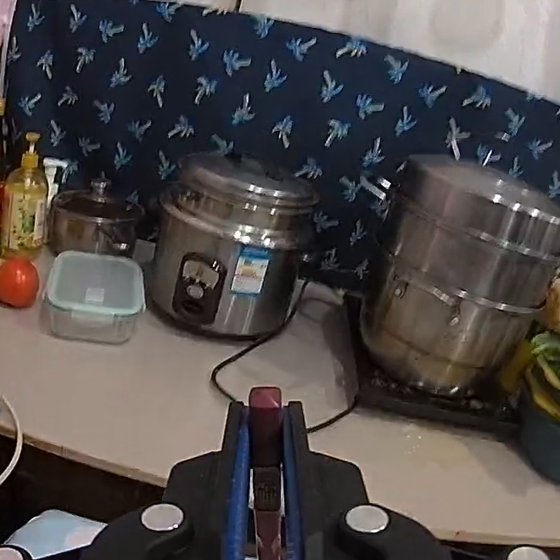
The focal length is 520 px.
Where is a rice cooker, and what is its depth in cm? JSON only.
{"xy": [231, 256], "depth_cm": 76.0}
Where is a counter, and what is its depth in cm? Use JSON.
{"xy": [180, 392], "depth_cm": 68.5}
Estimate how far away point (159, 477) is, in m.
0.535
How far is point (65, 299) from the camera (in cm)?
69.7
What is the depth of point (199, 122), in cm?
98.7
